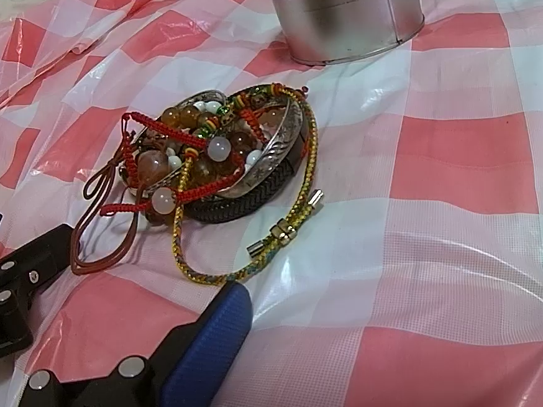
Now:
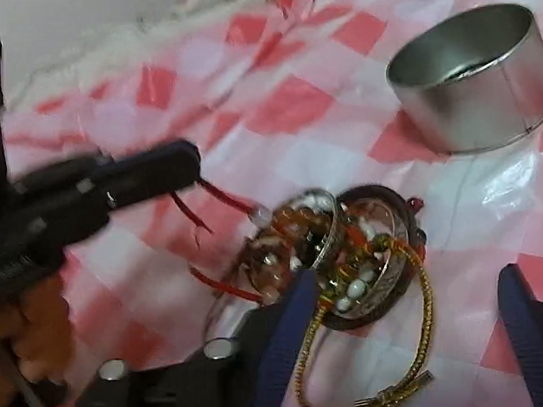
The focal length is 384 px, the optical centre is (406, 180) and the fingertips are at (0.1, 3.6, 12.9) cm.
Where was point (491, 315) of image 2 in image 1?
[383, 160]
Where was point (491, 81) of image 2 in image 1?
out of view
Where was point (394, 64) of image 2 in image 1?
out of view
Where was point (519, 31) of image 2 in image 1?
out of view
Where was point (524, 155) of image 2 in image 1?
[396, 55]
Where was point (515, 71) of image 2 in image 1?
out of view
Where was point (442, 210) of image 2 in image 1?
[323, 94]
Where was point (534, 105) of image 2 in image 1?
[404, 25]
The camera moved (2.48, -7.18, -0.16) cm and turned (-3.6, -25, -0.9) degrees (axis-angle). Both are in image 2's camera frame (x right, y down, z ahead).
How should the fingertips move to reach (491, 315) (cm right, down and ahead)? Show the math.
Same point in image 1: (383, 160)
Lens distortion: small
Corrected for the turn = (383, 160) rotated by (3.6, 25, 0.9) degrees = (559, 134)
Parallax in y = 134 - 315 = -181 px
Pixels from centre = 134 - 180 = -46 px
Depth = (focal length · move down - pixels from centre · move ahead) / parallax = (384 · (-7.18) - (-46) · (-0.16)) / (-181) = (-2757.12 - 7.36) / (-181) = -2764.48 / (-181) = 15.3 cm
Right of the camera ≈ 3.6 cm
Down from the camera ≈ 5.7 cm
Offset = (right, down, depth) - fingertips = (3.6, 5.7, 15.3) - (0.1, 3.6, 12.9) = (3.5, 2.1, 2.4) cm
Between the fingers? no
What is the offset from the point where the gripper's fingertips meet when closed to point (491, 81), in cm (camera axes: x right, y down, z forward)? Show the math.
Same point in image 1: out of view, so can't triangulate
Depth ≈ 18.5 cm
Right of the camera ≈ 4.3 cm
Down from the camera ≈ -5.0 cm
Offset = (right, down, depth) - fingertips = (4.3, -5.0, 18.5) - (0.1, 3.6, 12.9) = (4.2, -8.6, 5.6) cm
Between the fingers? no
